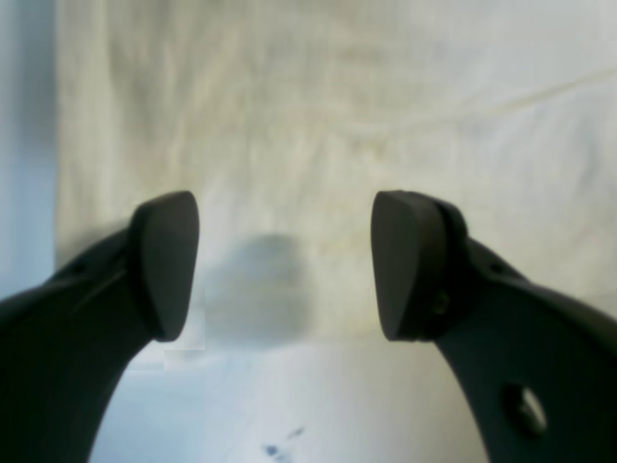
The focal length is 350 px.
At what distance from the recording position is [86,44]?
0.462ft

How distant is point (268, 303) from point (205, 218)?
0.144 ft

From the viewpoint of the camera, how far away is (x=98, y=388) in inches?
2.77

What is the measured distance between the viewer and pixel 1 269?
129mm

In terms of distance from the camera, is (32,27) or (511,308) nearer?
(511,308)

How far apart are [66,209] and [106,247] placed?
0.074 metres

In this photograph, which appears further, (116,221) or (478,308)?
(116,221)

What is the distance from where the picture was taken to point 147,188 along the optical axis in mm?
141

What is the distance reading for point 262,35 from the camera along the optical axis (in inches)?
6.07

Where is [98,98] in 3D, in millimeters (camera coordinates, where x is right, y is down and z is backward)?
(-86, -55, -140)

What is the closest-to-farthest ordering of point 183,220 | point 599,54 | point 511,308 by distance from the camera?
point 511,308, point 183,220, point 599,54

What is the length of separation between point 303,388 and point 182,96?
13.3 cm

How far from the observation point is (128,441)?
0.132 metres

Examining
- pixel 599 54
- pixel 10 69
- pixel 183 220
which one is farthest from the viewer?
pixel 599 54

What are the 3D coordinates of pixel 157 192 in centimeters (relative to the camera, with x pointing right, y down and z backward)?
(-6.2, -1.6, -14.1)

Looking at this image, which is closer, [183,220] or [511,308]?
[511,308]

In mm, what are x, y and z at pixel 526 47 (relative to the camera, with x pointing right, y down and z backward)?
(108, -91, -177)

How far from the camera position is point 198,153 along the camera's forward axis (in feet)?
0.477

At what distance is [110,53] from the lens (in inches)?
5.60

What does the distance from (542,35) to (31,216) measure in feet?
0.818

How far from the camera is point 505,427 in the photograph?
6.9 cm
